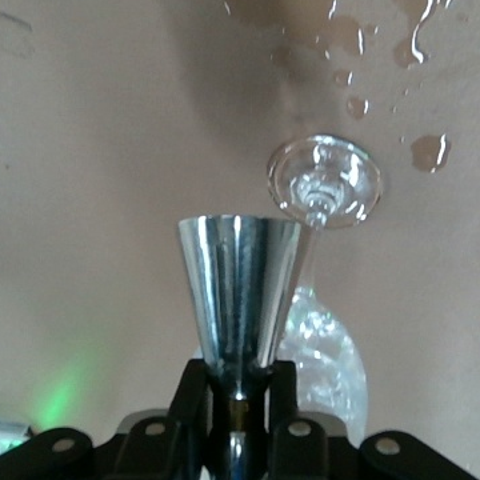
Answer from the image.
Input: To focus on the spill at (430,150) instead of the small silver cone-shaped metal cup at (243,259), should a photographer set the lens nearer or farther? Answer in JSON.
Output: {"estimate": "farther"}
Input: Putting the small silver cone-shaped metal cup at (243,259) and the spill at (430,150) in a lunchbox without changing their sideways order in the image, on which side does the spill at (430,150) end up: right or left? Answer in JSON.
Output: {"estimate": "right"}
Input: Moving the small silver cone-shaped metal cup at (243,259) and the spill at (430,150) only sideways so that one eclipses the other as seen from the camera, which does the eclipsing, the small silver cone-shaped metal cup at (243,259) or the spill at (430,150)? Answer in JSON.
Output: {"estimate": "the small silver cone-shaped metal cup"}
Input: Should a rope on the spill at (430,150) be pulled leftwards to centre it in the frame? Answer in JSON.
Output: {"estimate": "yes"}
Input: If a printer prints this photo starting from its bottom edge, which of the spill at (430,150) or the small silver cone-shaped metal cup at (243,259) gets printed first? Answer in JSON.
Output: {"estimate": "the small silver cone-shaped metal cup"}
